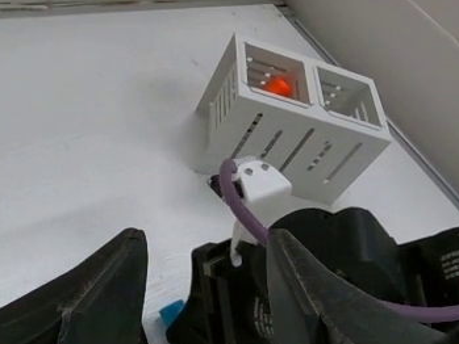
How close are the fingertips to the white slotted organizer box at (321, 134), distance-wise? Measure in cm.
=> 43.3
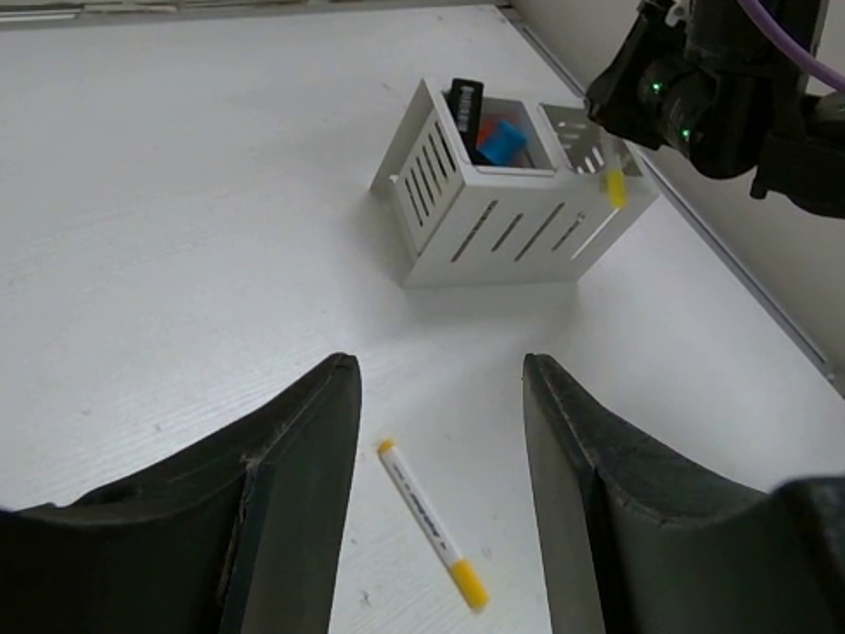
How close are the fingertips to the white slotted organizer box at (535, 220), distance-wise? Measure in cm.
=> 38.9
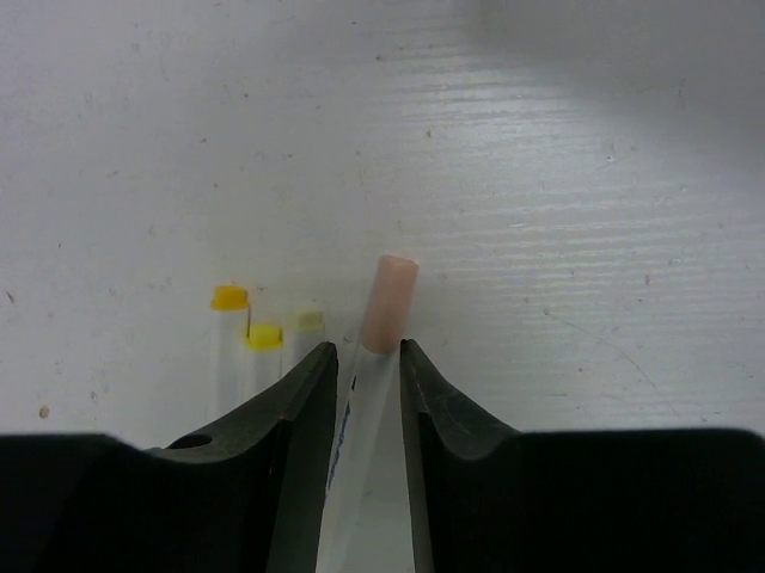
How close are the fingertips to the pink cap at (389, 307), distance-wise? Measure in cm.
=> 1.5
